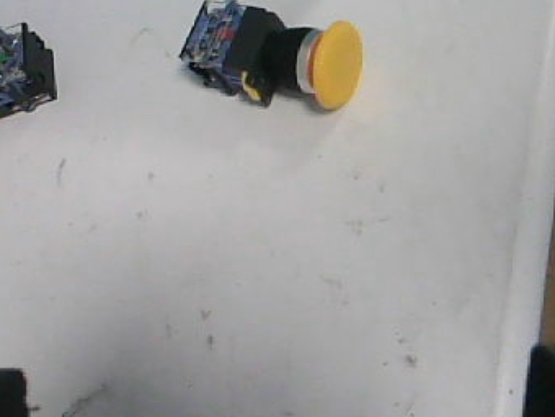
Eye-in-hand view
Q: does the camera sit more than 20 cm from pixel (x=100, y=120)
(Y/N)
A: Y
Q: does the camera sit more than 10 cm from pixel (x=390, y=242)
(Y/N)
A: Y
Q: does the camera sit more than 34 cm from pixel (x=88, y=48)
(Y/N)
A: Y
